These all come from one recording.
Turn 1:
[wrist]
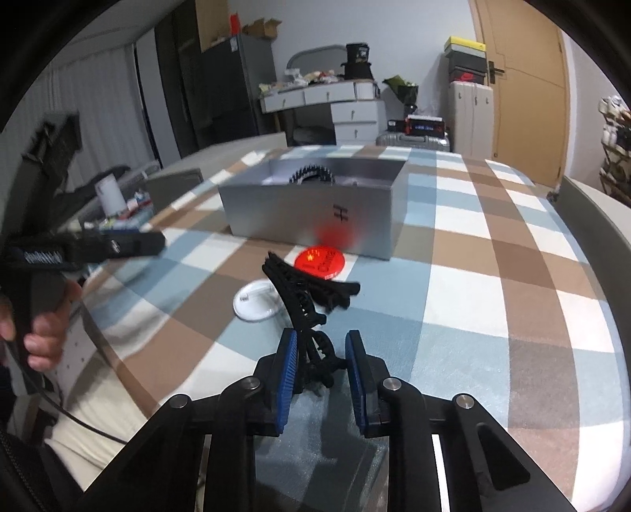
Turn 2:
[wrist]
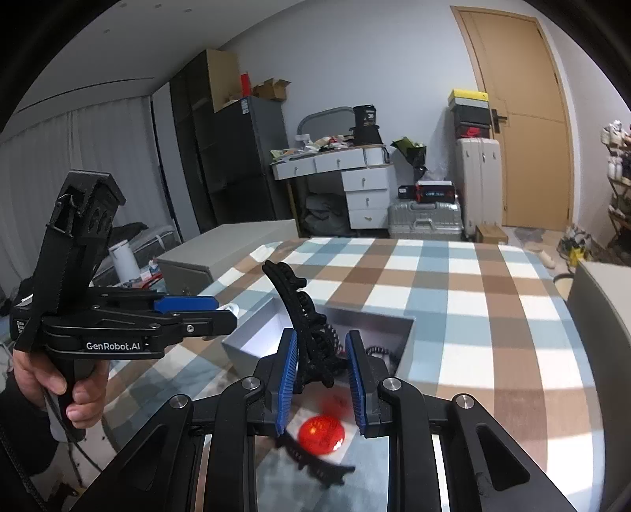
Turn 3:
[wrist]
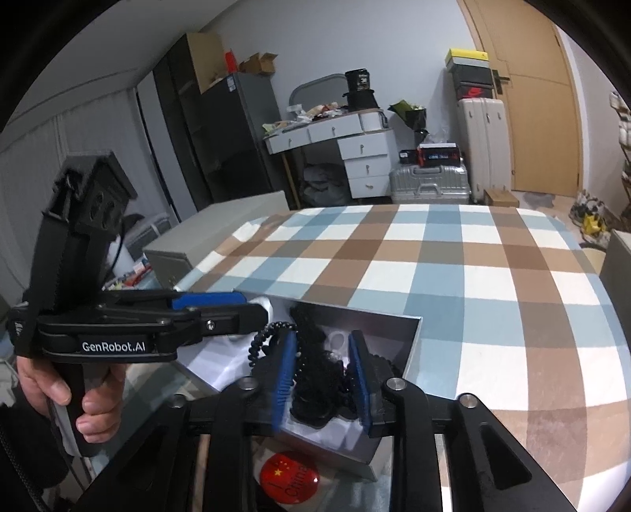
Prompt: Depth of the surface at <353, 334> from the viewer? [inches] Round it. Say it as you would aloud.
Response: four inches

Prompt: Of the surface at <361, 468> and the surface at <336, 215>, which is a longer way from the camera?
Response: the surface at <336, 215>

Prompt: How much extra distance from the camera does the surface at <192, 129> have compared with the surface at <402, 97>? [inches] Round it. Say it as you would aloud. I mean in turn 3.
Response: nineteen inches

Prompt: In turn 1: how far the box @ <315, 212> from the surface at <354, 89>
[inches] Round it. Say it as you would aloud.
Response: sixty-six inches

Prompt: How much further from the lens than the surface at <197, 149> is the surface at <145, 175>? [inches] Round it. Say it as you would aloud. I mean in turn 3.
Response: fourteen inches

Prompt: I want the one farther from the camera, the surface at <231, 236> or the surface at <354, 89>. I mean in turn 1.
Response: the surface at <354, 89>

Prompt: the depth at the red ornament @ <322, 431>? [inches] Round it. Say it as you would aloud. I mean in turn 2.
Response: seven inches

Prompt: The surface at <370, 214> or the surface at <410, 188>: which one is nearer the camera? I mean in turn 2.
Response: the surface at <410, 188>

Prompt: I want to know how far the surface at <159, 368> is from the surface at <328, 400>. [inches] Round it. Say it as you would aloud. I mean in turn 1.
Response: five inches

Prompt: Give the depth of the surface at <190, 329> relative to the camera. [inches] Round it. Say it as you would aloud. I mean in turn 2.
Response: five inches

